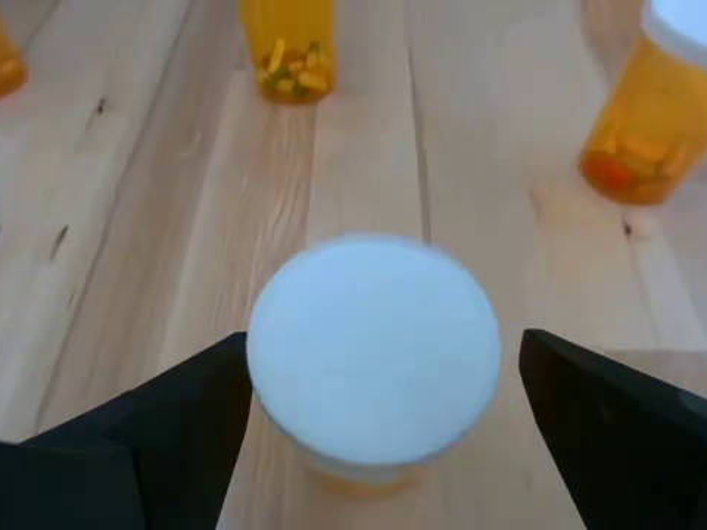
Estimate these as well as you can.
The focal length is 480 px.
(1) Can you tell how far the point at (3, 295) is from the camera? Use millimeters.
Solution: 169 millimeters
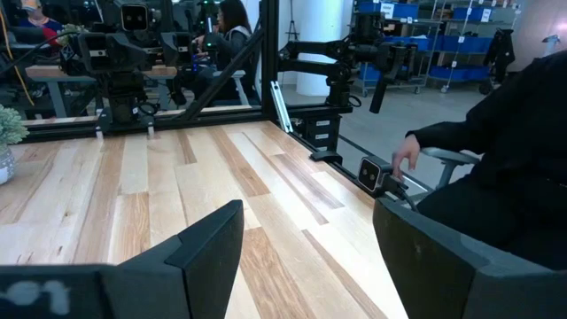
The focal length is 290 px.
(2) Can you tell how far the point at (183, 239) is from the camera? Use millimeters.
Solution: 73 millimeters
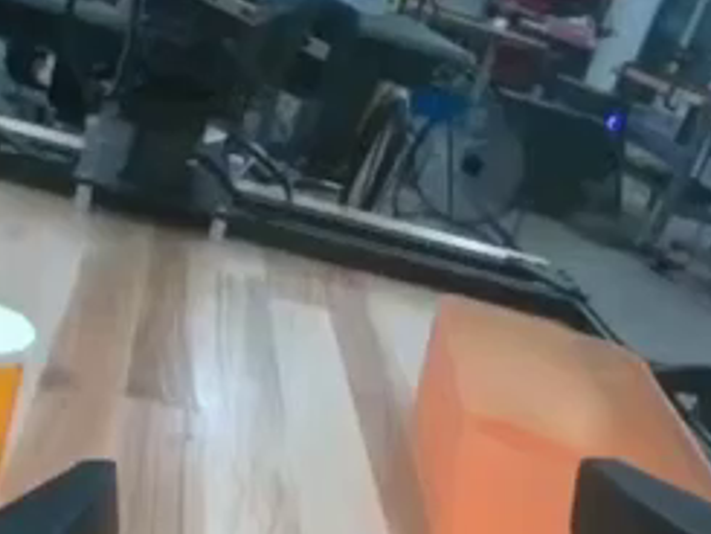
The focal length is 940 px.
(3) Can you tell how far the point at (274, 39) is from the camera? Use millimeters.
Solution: 559 millimeters
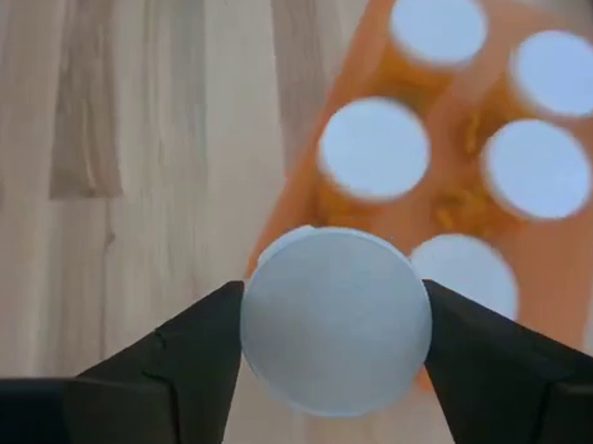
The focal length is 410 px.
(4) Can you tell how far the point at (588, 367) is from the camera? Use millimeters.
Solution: 62 millimeters
